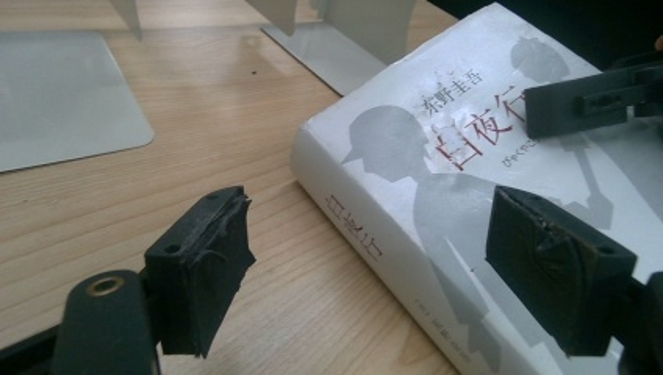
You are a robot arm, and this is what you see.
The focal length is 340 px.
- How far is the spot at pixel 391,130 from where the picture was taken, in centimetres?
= 16.7
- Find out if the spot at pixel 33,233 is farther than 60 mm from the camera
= yes
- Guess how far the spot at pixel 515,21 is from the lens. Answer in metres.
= 0.196
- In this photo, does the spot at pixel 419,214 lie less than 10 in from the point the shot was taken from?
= yes
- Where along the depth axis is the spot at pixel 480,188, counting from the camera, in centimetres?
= 15.3
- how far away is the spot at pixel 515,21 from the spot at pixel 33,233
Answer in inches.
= 10.5
